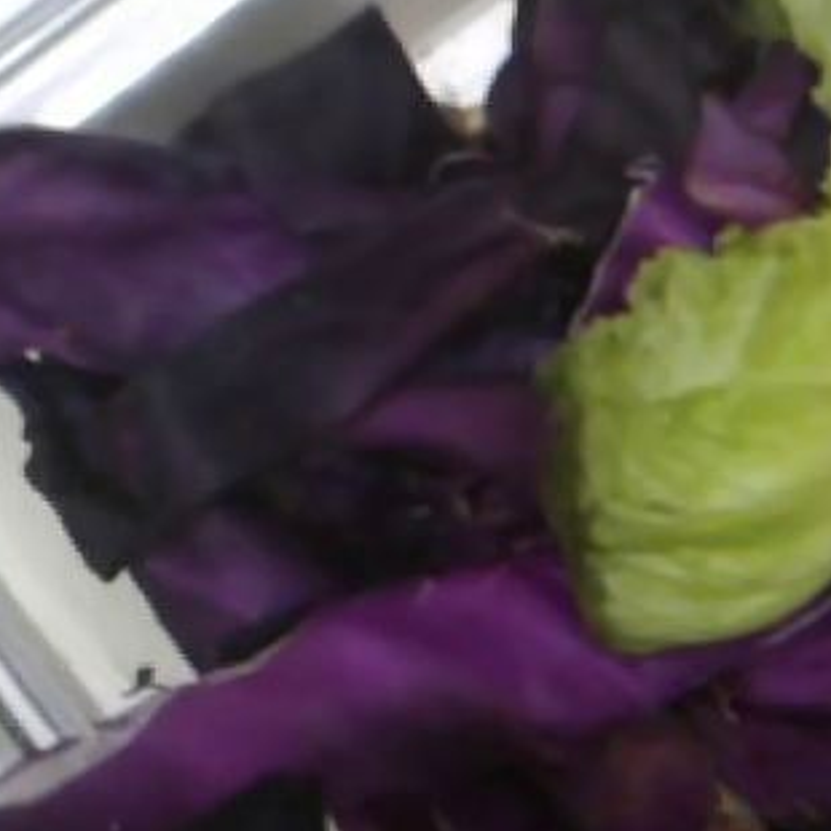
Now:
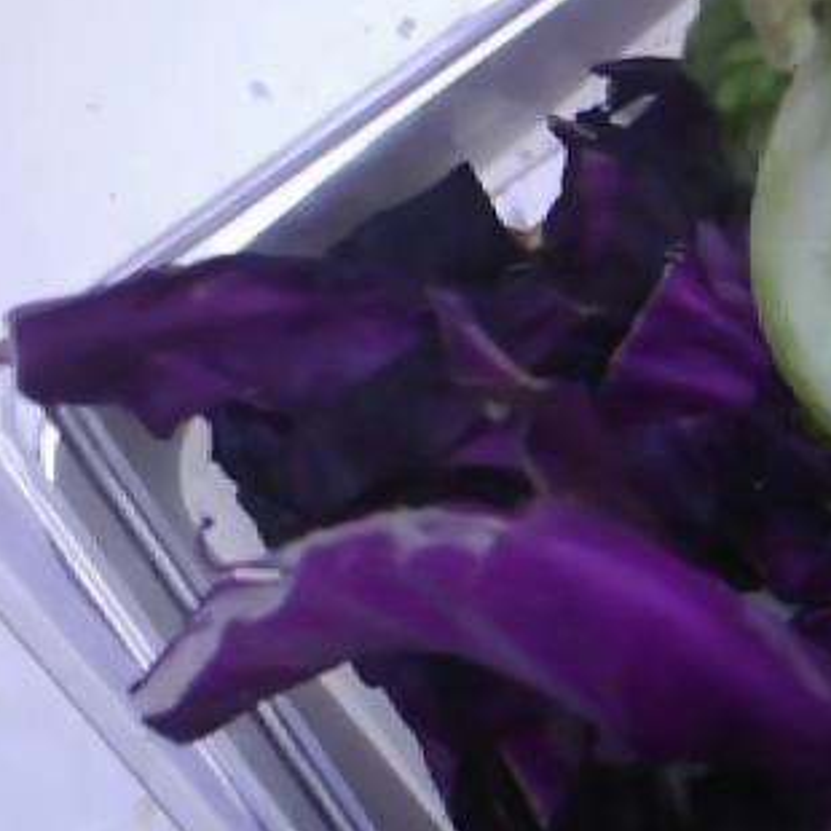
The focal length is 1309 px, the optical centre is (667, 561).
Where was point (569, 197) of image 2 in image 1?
[522, 57]
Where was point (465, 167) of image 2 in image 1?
[371, 15]
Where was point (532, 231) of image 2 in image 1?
[470, 109]
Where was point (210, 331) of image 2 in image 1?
out of view
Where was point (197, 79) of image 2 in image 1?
out of view
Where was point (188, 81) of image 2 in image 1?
out of view
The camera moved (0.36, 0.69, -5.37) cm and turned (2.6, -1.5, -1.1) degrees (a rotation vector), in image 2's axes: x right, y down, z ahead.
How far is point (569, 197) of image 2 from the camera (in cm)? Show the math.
Same point in image 1: (522, 57)
Lens distortion: small
With the camera's turn undone = (522, 57) rotated by (-2.6, 1.5, 1.1) degrees = (568, 123)
Parallax in y = 123 - 197 = -74 px
Pixels from centre = 123 - 561 = -438 px
Depth = (focal length * move down - pixels from centre * move ahead) / parallax = (1309 * 0.69 - (-438) * (-5.37)) / (-74) = (903.21 - 2352.06) / (-74) = -1448.85 / (-74) = 19.6 cm
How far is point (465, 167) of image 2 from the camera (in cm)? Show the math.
Same point in image 1: (371, 15)
Lens distortion: small
With the camera's turn undone = (371, 15) rotated by (-2.6, 1.5, 1.1) degrees = (421, 81)
Parallax in y = 81 - 167 = -86 px
Pixels from centre = 81 - 561 = -480 px
Depth = (focal length * move down - pixels from centre * move ahead) / parallax = (1309 * 0.69 - (-480) * (-5.37)) / (-86) = (903.21 - 2577.6) / (-86) = -1674.39 / (-86) = 19.5 cm
